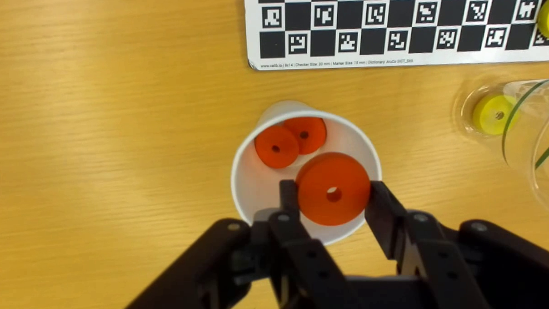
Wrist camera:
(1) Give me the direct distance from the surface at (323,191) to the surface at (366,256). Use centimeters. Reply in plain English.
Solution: The vector from the surface at (323,191) to the surface at (366,256) has a length of 22.3 centimeters.
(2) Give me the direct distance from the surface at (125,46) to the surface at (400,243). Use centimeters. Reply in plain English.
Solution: The vector from the surface at (125,46) to the surface at (400,243) has a length of 24.8 centimeters.
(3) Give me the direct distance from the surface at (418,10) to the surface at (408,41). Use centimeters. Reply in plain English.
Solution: The vector from the surface at (418,10) to the surface at (408,41) has a length of 2.3 centimeters.
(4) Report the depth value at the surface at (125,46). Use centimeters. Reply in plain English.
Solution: The distance from the camera to the surface at (125,46) is 26.6 centimeters.
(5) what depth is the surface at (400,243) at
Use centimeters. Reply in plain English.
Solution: The surface at (400,243) sits 12.9 centimeters from the camera.
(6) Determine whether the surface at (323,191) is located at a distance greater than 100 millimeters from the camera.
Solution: yes
